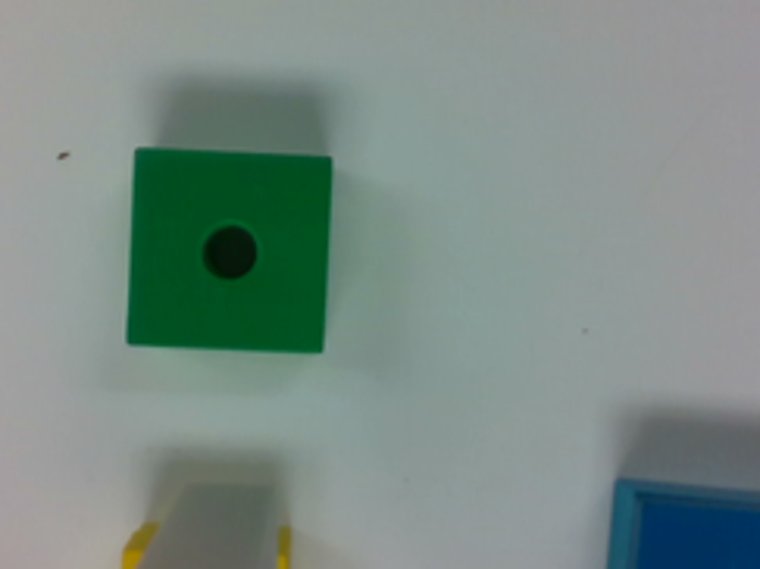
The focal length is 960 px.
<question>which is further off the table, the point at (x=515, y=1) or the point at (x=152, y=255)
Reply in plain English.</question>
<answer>The point at (x=152, y=255) is higher.</answer>
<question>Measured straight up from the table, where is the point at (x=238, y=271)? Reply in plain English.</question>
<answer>It's 2.0 cm up.</answer>
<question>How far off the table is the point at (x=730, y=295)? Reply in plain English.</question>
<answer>Its height is 0.0 cm.</answer>
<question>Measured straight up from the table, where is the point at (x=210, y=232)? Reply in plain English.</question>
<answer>Its height is 2.9 cm.</answer>
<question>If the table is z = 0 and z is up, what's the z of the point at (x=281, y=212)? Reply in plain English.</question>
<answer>It's 2.9 cm up.</answer>
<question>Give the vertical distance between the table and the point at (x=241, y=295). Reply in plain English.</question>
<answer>It's 2.9 cm up.</answer>
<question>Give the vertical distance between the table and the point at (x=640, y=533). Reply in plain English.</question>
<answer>Its height is 2.9 cm.</answer>
